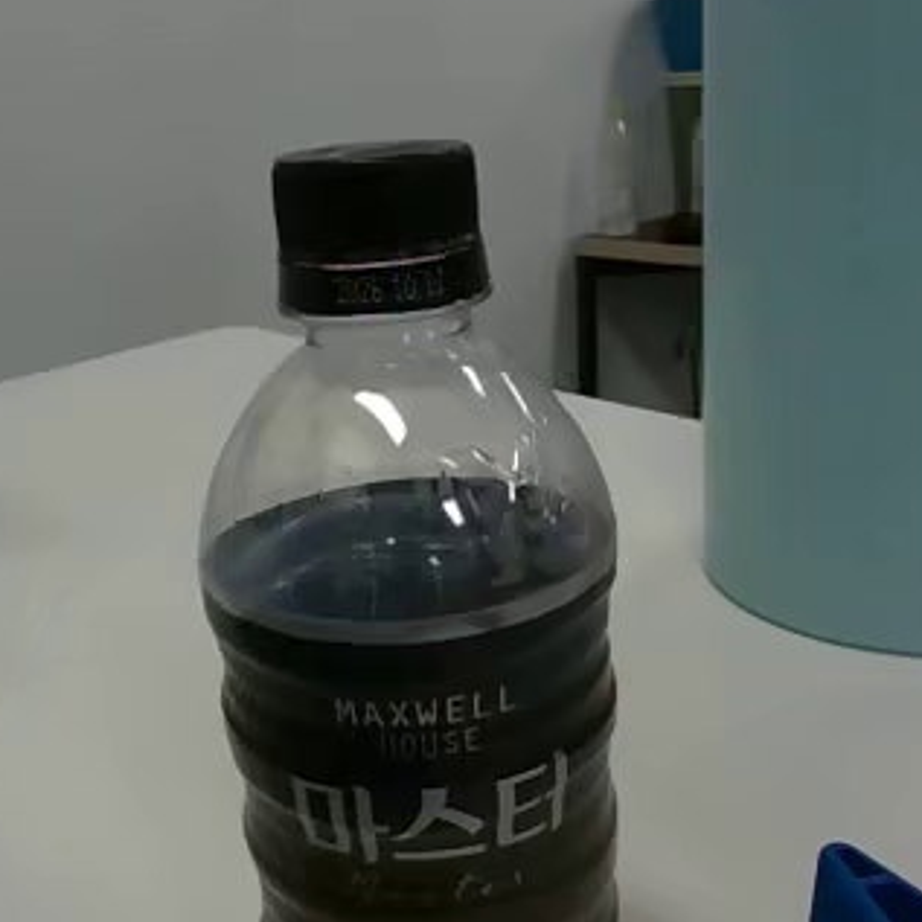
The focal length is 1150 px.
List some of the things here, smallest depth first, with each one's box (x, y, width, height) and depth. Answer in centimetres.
- wooden shelf: [573, 215, 131, 53]; 180.1 cm
- clear plastic bottle: [596, 96, 41, 140]; 192.5 cm

